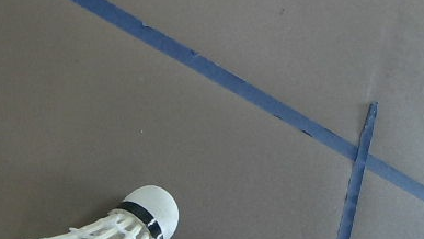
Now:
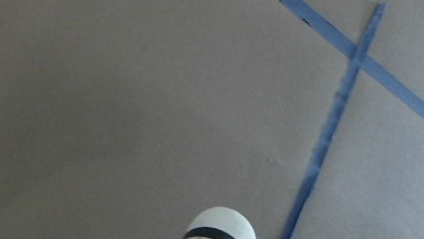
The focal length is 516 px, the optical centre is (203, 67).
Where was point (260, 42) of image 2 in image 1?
[267, 160]
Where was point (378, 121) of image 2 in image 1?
[390, 216]
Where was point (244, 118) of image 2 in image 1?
[262, 237]
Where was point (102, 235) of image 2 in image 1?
out of view
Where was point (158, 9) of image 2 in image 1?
[170, 147]
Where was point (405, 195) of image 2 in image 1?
out of view
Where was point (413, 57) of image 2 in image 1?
[413, 148]
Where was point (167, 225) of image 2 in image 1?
out of view
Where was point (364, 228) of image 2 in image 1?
out of view
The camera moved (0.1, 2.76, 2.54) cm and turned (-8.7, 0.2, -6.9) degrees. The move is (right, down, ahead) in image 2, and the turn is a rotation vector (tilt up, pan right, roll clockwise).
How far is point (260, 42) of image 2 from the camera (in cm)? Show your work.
Match in image 1: (267, 160)
Lens distortion: small
Corrected for the turn = (267, 160) rotated by (8.7, -0.2, 6.9) degrees = (257, 88)
Shift in y = 88 - 42 = 46 px
Pixels from centre = 88 - 67 = 21 px
Depth = (focal length × move down - pixels from centre × move ahead) / shift = (516 × 2.76 - 21 × 2.54) / 46 = (1424.16 - 53.34) / 46 = 1370.82 / 46 = 29.8 cm
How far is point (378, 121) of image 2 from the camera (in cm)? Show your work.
Match in image 1: (390, 216)
Lens distortion: small
Corrected for the turn = (390, 216) rotated by (8.7, -0.2, 6.9) degrees = (368, 154)
Shift in y = 154 - 121 = 33 px
Pixels from centre = 154 - 67 = 87 px
Depth = (focal length × move down - pixels from centre × move ahead) / shift = (516 × 2.76 - 87 × 2.54) / 33 = (1424.16 - 220.98) / 33 = 1203.18 / 33 = 36.5 cm
